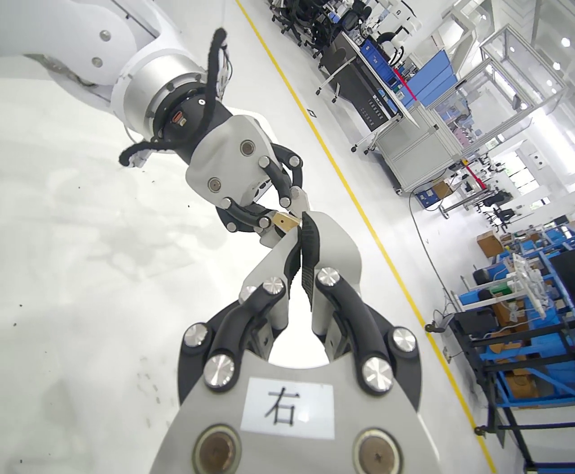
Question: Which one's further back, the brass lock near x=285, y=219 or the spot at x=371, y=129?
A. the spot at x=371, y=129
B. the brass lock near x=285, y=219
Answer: A. the spot at x=371, y=129

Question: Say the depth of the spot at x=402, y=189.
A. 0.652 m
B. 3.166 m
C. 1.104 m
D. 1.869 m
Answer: B. 3.166 m

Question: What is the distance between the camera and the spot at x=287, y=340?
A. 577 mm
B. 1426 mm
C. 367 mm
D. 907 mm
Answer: C. 367 mm

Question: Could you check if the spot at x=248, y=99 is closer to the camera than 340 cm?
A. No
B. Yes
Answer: B. Yes

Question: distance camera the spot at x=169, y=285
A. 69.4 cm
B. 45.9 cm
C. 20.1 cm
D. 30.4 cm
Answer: D. 30.4 cm

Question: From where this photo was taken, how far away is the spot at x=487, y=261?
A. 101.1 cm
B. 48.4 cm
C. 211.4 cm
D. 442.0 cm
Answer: D. 442.0 cm

